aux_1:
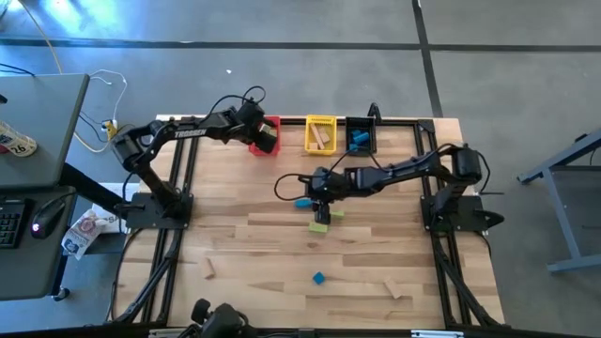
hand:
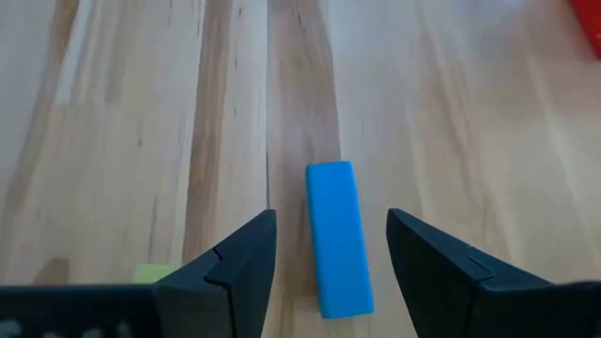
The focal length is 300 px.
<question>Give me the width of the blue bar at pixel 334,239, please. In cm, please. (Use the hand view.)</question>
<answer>Something like 2.5 cm.</answer>
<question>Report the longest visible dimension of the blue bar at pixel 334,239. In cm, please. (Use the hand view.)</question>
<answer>I make the blue bar at pixel 334,239 about 7.5 cm.</answer>
